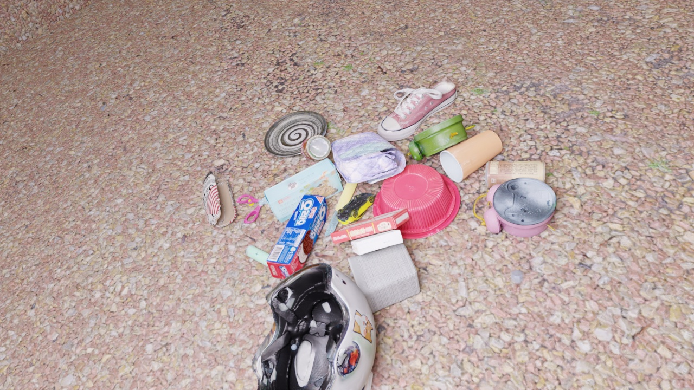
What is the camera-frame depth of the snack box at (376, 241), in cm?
97.3
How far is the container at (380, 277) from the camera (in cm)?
94.9
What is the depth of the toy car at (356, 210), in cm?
110.8
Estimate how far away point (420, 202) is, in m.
1.039
